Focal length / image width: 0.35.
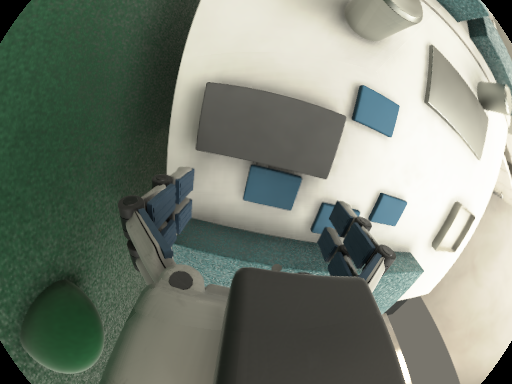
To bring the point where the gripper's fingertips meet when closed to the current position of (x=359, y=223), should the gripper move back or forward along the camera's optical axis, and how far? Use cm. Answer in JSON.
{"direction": "back", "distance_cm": 3.8}

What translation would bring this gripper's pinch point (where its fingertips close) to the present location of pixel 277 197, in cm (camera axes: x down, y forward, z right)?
(-0.9, 2.7, 1.6)

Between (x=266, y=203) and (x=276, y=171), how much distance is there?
35 millimetres

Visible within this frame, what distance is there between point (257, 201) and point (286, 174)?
0.04 m

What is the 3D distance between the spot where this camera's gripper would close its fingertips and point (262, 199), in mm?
29

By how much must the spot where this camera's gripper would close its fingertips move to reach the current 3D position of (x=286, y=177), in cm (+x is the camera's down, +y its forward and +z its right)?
(-2.8, 1.8, 2.4)

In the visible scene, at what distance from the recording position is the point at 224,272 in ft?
0.55

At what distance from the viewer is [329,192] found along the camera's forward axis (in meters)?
0.18

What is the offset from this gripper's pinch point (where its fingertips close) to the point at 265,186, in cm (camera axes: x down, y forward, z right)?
(-2.0, 2.2, 0.4)

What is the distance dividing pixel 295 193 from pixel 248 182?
47 mm

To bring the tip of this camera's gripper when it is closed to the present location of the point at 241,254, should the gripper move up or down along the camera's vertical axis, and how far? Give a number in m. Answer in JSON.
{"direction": "down", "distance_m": 0.046}

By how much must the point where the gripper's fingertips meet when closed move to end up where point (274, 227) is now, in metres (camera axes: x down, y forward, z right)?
(0.026, 0.051, 0.016)

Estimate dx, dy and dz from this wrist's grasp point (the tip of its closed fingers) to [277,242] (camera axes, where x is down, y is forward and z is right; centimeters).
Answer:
(4.2, 4.4, 1.9)

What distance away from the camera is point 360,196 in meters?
0.18

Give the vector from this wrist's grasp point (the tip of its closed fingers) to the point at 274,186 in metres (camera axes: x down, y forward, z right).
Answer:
(-0.020, 0.022, 0.013)

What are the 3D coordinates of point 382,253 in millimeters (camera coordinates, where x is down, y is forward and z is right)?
(36, 81, 73)

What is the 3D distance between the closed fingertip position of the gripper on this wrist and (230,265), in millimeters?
65

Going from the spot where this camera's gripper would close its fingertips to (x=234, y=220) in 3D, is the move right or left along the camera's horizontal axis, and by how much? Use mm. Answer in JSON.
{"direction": "left", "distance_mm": 30}

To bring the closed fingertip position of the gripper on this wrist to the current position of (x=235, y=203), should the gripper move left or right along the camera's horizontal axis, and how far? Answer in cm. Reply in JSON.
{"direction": "left", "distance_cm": 2.7}

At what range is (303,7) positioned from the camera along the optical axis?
0.10 m
